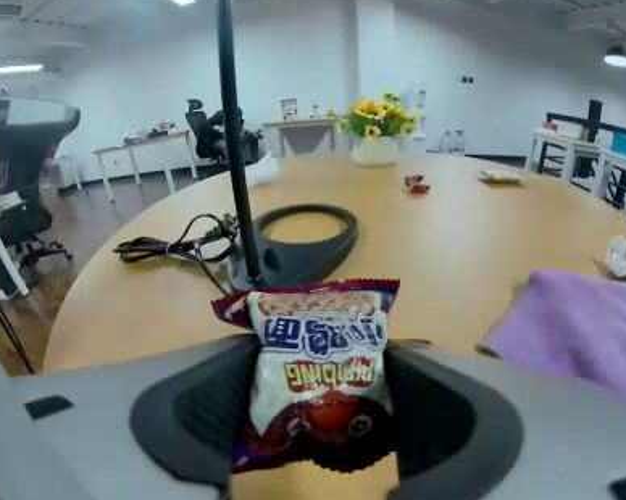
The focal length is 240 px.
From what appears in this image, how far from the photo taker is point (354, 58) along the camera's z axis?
2.817 metres

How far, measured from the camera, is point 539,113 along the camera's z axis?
290.7 cm

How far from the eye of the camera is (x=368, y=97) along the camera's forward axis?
116.63 inches

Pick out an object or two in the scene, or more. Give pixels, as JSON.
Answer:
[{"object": "snack packet", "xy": [313, 373]}]

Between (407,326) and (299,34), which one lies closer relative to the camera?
(407,326)

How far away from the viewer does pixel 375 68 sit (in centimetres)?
273.1

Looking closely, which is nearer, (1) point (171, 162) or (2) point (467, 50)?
(2) point (467, 50)

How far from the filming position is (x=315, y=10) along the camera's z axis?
2.427 m

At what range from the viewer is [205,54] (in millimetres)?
2743

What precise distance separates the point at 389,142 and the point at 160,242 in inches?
21.93

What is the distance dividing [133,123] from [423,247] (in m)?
4.804

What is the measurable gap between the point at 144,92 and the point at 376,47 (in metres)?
3.608

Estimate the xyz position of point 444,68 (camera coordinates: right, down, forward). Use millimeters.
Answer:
(1962, -2681, 2767)

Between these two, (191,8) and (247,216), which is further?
(191,8)

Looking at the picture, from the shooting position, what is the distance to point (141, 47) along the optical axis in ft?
8.498

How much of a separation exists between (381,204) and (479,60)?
4341 millimetres

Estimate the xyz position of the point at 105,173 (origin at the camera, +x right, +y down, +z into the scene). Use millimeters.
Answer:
(-2878, -970, 2721)

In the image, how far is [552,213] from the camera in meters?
0.315
